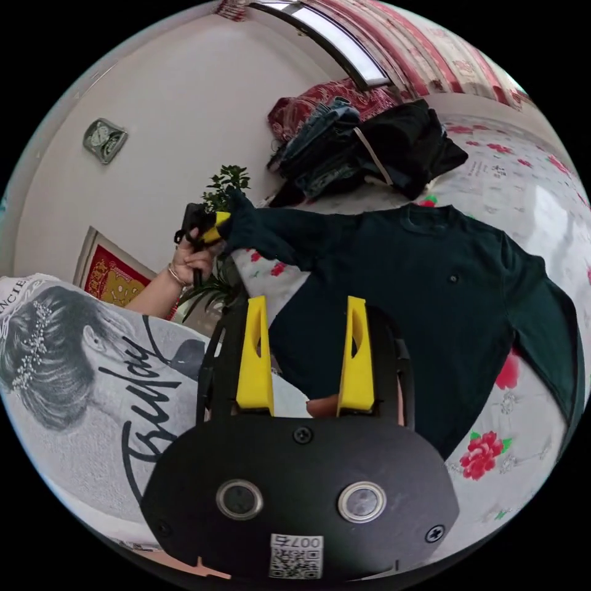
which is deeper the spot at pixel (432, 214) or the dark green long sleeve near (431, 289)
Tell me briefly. The spot at pixel (432, 214), I'd say.
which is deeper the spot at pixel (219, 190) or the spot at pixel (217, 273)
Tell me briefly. The spot at pixel (217, 273), I'd say.
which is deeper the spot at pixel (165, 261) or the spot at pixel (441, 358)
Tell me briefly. The spot at pixel (165, 261), I'd say.
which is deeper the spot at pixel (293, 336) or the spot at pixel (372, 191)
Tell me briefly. The spot at pixel (372, 191), I'd say.
